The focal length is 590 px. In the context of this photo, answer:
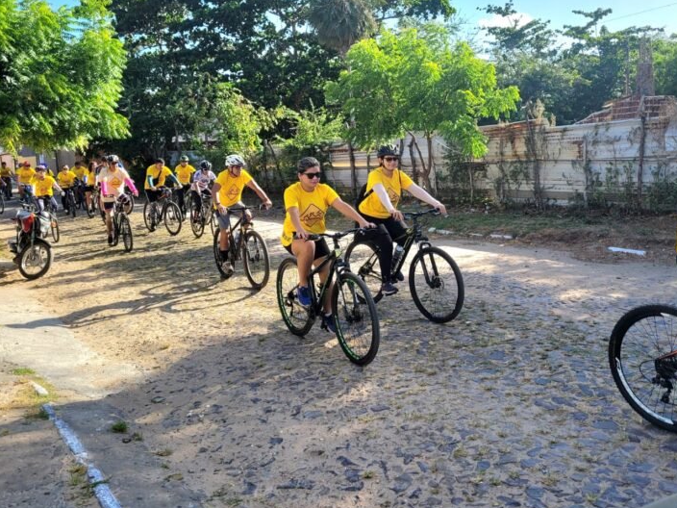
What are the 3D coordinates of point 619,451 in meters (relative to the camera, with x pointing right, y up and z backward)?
(1.66, -1.17, -3.52)

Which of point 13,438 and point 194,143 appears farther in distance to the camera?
point 194,143

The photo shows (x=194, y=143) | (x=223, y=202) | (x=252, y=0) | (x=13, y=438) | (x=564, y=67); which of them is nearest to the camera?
(x=13, y=438)

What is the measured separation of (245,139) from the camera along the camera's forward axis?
2313 cm

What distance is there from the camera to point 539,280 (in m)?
8.09

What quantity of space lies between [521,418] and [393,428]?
2.84 ft

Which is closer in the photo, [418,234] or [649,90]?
[418,234]

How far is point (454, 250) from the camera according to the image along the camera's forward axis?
1086 centimetres

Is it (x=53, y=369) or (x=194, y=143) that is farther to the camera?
(x=194, y=143)

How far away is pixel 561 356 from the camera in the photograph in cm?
506

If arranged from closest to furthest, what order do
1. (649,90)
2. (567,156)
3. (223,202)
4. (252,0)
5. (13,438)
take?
(13,438)
(223,202)
(567,156)
(649,90)
(252,0)

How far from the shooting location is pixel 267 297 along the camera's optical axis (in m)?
8.00

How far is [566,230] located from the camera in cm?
1157

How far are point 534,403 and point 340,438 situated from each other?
141cm

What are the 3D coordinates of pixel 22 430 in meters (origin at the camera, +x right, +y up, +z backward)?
(-2.11, -1.17, -3.99)

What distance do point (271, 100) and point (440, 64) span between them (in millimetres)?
16738

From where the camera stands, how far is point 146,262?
11.1m

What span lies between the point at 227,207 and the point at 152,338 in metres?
3.15

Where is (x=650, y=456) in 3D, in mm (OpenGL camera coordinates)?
(1810, -1172, -3447)

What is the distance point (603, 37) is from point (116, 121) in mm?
40532

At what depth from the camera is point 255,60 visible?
98.7 feet

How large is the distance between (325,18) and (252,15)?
6.66 metres

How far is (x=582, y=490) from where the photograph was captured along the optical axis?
10.4 ft
